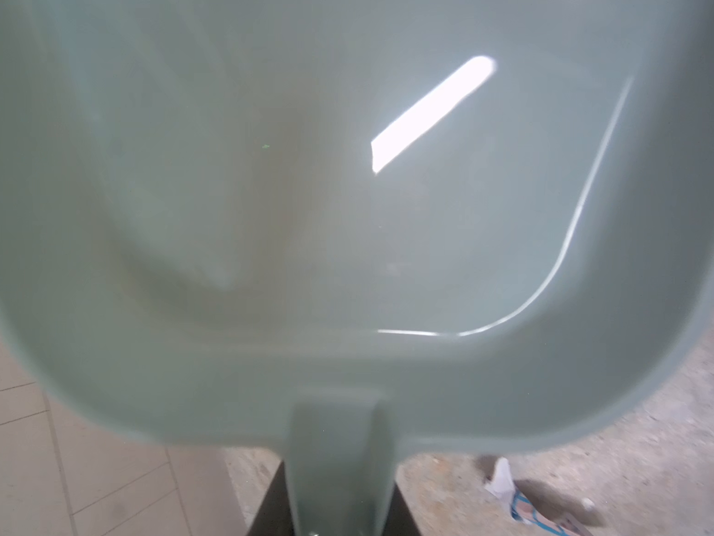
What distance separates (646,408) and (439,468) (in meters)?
0.17

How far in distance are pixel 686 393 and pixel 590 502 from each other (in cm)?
10.1

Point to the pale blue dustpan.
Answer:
[330,205]

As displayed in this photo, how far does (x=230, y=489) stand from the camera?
1.397 feet

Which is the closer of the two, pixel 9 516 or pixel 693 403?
pixel 693 403

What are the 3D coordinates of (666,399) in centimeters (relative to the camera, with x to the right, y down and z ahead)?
(21.5, 8.7, 23.4)

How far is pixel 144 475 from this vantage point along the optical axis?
15.19 inches

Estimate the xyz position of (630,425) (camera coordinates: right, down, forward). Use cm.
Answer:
(19.8, 10.8, 24.1)

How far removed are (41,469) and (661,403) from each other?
59.5 centimetres

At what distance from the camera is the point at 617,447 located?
0.24 metres

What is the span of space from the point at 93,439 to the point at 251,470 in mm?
207

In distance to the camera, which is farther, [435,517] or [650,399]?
[435,517]

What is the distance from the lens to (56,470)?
321 mm

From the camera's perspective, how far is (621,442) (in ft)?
0.80

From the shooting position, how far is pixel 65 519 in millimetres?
309

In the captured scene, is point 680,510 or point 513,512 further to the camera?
point 513,512

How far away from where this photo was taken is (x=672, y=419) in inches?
9.15

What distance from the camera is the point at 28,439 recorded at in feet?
1.03
